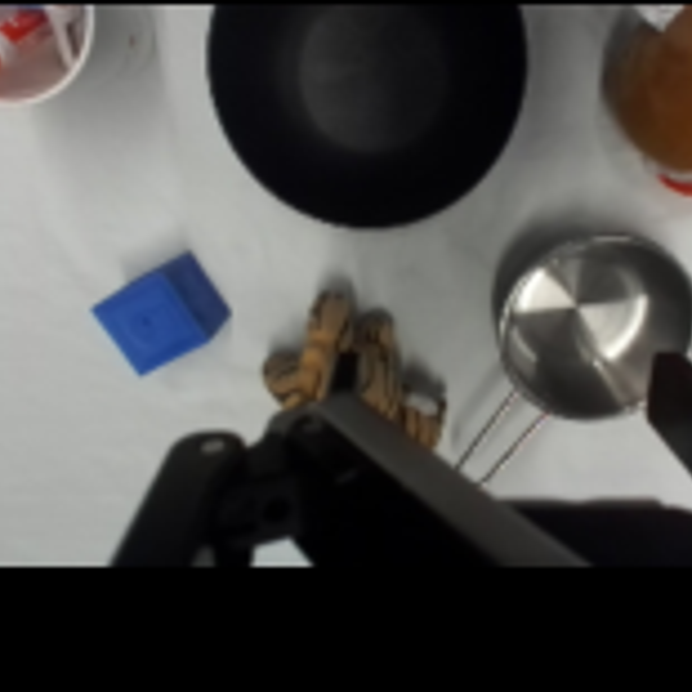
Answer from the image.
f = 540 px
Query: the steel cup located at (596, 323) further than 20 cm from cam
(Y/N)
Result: Y
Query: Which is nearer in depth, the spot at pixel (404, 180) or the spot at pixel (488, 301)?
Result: the spot at pixel (404, 180)
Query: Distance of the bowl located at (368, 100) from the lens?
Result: about 34.3 cm
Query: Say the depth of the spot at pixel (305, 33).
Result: about 33.1 cm
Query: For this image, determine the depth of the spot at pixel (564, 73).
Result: about 33.0 cm
